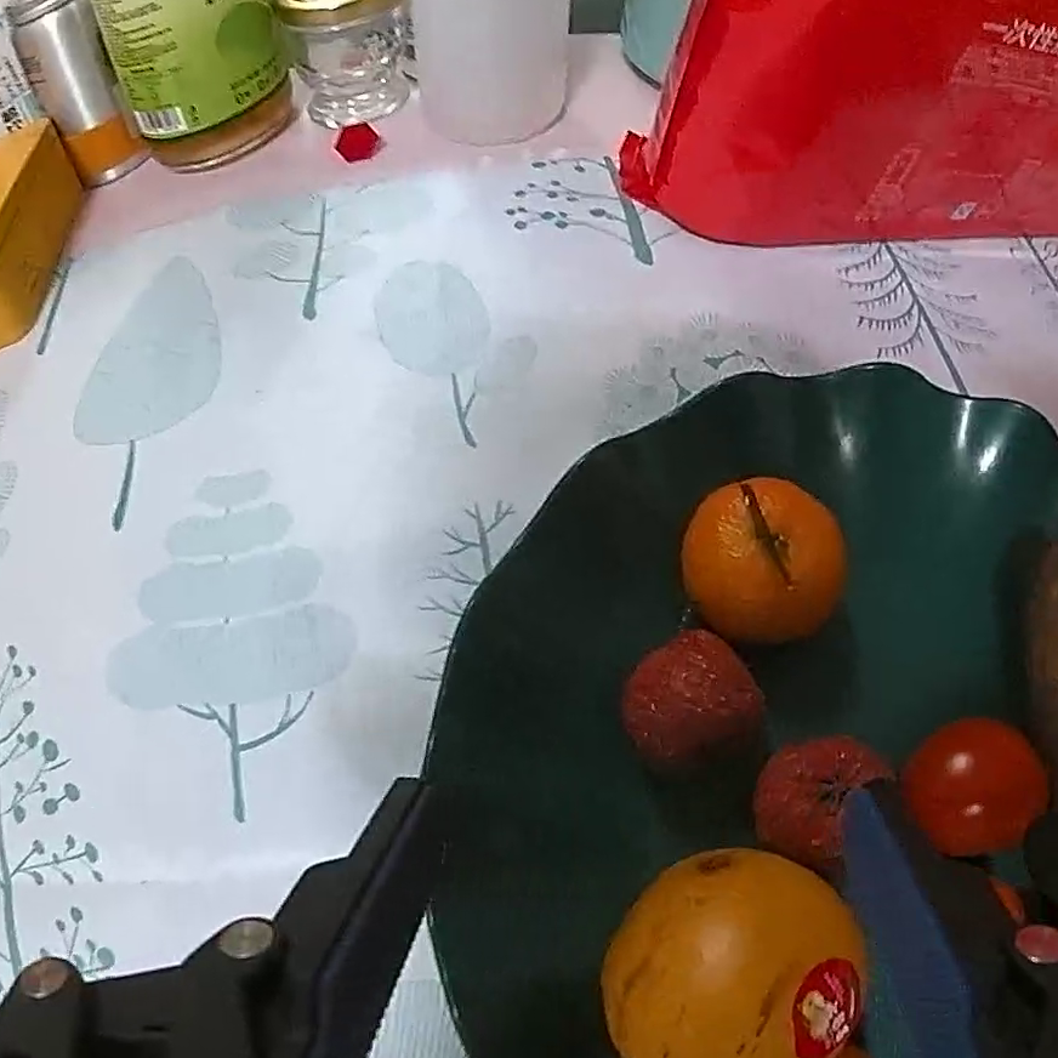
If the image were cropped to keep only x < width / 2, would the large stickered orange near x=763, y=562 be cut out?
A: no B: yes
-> B
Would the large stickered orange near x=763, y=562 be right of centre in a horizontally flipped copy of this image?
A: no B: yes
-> A
